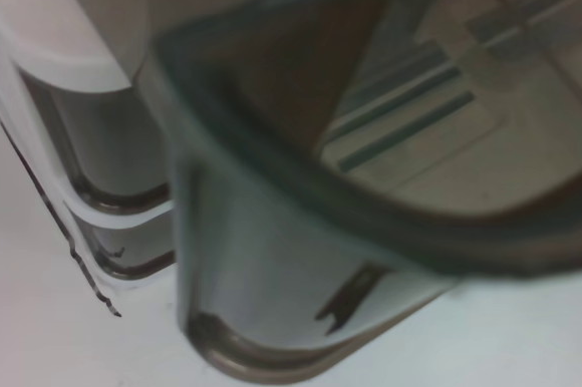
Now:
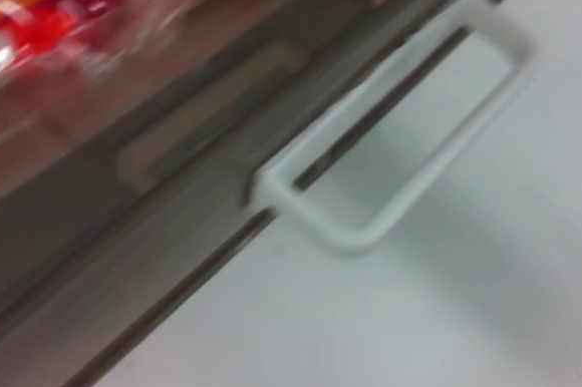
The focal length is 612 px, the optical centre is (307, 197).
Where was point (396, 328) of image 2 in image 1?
out of view
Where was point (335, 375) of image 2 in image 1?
[526, 353]
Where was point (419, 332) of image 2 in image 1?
out of view
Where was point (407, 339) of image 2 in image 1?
out of view
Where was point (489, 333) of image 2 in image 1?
out of view
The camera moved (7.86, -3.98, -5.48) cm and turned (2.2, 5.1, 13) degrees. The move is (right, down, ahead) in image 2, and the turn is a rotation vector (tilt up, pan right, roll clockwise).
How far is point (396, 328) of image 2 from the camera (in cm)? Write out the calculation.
Match in image 1: out of view, so can't triangulate
Depth by eye: about 37.7 cm
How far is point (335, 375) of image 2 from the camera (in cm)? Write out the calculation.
Match in image 1: (526, 353)
Lens distortion: small
Corrected for the turn = (526, 353) rotated by (-2.2, -5.1, -13) degrees = (499, 327)
Disparity in x = 499 - 335 = 164 px
Pixels from centre = 499 - 307 = 192 px
Depth = (focal length * move right - pixels from centre * move ahead) / disparity = (612 * 7.86 - 192 * (-5.48)) / 164 = (4810.32 - (-1052.16)) / 164 = 5862.48 / 164 = 35.7 cm
